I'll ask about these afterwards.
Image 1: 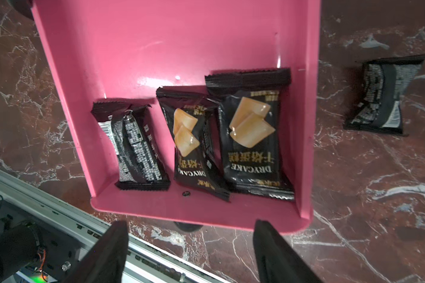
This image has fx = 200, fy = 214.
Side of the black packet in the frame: right.
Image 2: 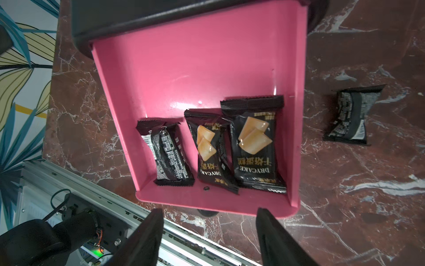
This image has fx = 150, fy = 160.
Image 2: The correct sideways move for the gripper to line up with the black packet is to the right.
